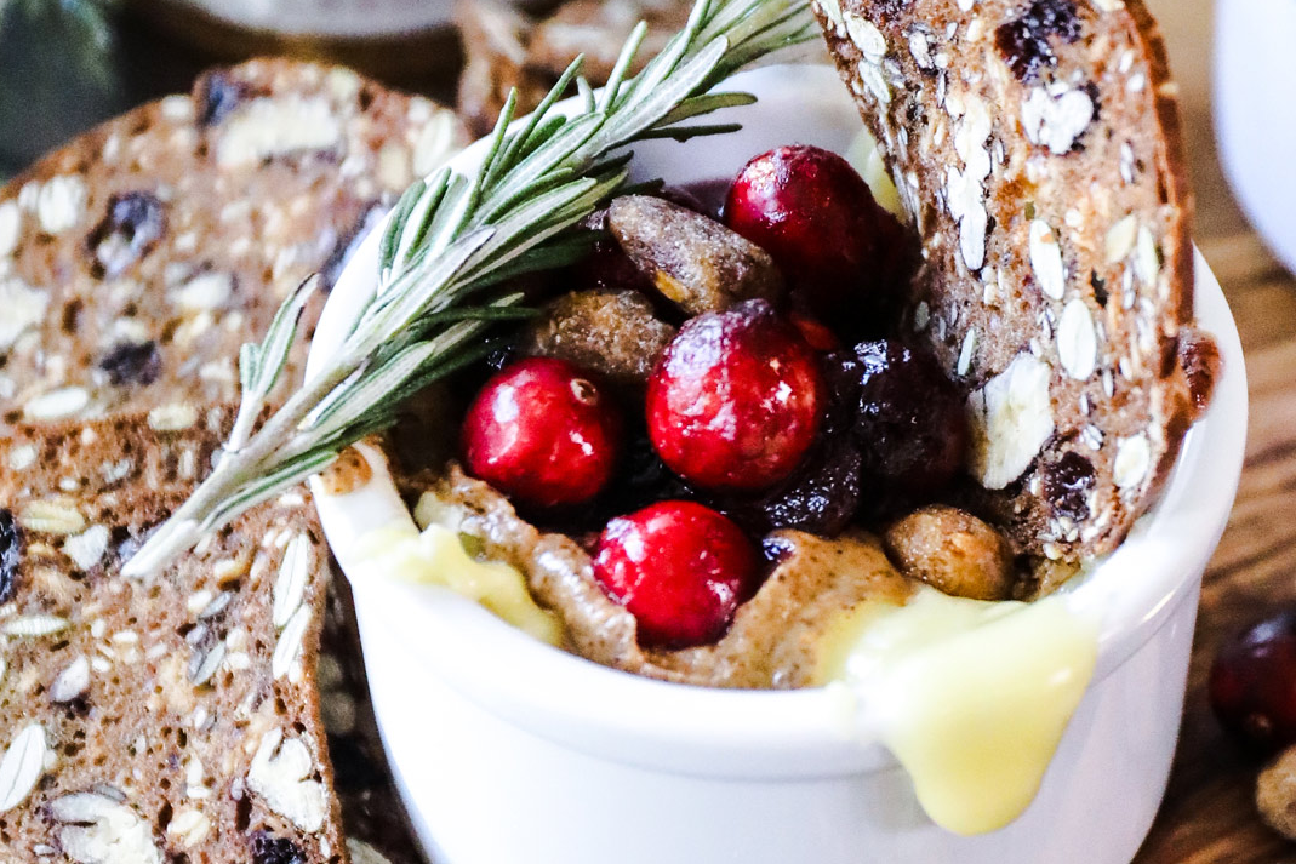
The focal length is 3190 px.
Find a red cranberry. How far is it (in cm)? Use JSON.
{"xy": [735, 400], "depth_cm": 29.1}
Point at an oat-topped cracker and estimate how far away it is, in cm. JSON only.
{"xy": [1027, 190], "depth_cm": 29.9}
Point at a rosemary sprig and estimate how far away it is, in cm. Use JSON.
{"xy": [477, 250], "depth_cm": 30.1}
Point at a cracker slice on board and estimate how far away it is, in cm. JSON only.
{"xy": [124, 301], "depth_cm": 37.2}
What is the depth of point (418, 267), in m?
0.302
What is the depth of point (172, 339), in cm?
36.8
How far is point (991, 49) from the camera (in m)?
0.298
